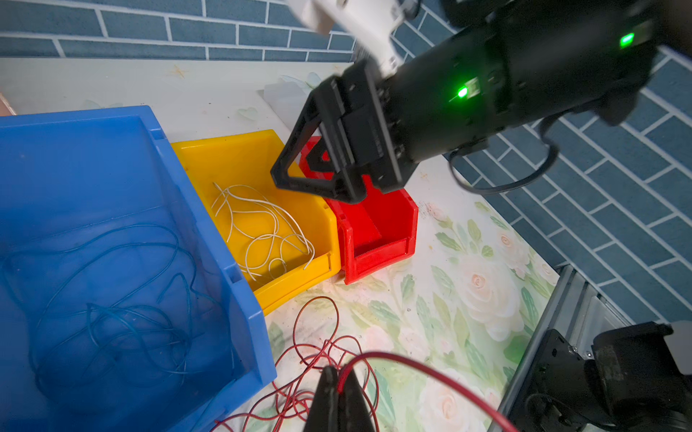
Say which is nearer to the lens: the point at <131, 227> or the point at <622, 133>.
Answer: point at <131, 227>
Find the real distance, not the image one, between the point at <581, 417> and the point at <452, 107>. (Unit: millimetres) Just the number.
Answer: 377
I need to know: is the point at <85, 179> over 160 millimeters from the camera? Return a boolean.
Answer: true
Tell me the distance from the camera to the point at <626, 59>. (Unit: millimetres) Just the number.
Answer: 89
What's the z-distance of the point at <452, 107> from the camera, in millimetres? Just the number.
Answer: 118
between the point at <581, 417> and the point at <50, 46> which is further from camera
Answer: point at <50, 46>
